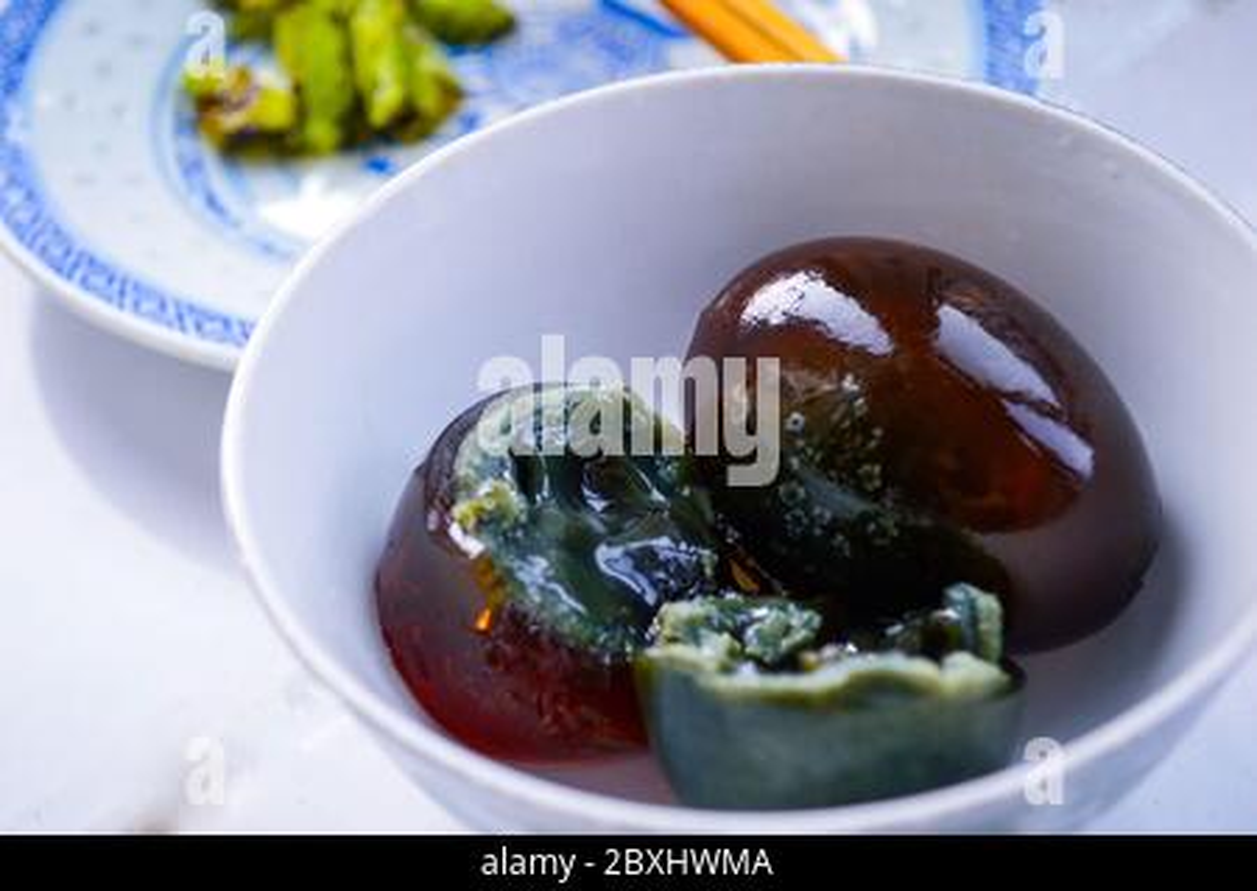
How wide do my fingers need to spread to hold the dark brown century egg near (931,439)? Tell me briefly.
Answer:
To fit around the dark brown century egg near (931,439), the fingers should spread 0.040 metres.
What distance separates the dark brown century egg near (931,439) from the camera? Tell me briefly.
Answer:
The dark brown century egg near (931,439) sits 0.286 metres from the camera.
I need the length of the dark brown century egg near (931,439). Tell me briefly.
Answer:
The estimate for the length of the dark brown century egg near (931,439) is 0.056 metres.
